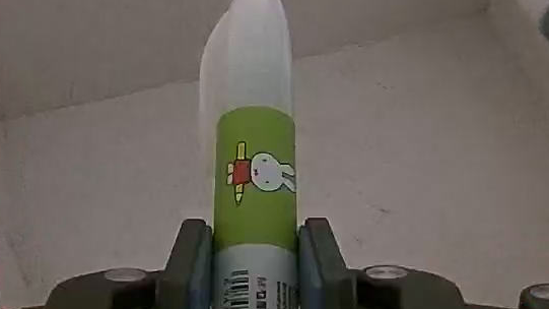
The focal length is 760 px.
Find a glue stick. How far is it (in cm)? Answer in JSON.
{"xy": [247, 101], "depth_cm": 16.3}
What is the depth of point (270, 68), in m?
0.171
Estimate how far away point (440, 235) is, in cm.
32.4
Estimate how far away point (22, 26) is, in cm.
32.5
